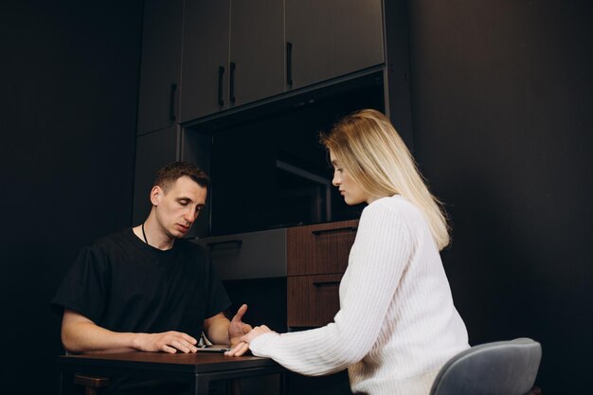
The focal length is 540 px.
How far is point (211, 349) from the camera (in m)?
1.367
